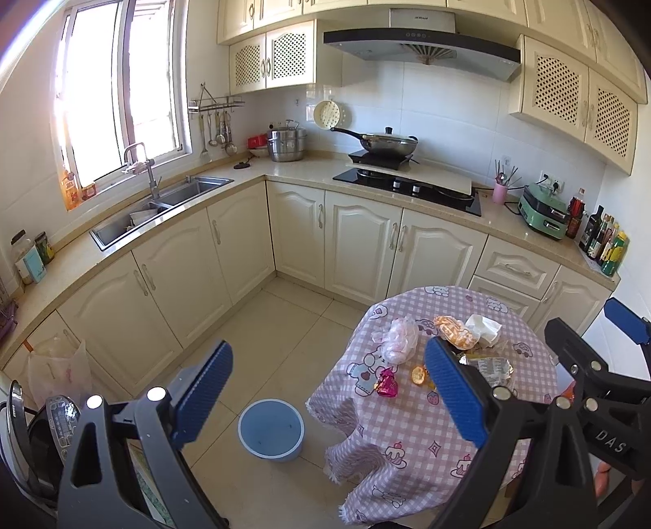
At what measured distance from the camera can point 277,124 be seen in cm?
171.6

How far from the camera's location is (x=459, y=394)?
0.264 ft

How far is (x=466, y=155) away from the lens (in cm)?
120.6

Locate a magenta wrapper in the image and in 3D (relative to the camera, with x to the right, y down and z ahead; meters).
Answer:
(387, 383), at (0.112, 0.210, 0.432)

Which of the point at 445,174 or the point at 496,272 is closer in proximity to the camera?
the point at 496,272

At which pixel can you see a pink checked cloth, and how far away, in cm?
[407,431], 37.5 cm

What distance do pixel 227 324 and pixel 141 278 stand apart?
696mm

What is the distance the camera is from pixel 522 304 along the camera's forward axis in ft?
3.109

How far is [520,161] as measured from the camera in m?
1.031

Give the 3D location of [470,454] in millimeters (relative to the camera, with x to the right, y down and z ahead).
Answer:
(267, 341, 316)

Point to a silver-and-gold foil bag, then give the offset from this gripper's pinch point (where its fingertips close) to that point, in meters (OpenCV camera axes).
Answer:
(490, 368), offset (0.342, 0.168, 0.284)

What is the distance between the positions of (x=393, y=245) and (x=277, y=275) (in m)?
0.952

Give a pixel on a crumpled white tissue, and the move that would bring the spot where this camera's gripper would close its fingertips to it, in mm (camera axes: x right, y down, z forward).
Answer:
(482, 328), offset (373, 100, 379)

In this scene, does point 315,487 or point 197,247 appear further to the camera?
point 197,247

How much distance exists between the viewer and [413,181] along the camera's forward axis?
1.070 meters

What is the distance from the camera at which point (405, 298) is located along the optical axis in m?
0.662

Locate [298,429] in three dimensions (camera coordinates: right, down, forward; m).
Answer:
(-0.128, 0.676, 0.916)

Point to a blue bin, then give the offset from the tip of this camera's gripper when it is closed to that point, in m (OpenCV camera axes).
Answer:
[271, 429], offset (-0.246, 0.651, 0.783)

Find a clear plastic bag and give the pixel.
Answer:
(401, 340)

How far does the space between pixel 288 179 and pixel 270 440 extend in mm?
1288

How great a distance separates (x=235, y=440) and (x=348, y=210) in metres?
1.233

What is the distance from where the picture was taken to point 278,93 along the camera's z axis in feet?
5.109

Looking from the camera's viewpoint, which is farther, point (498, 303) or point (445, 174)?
point (445, 174)
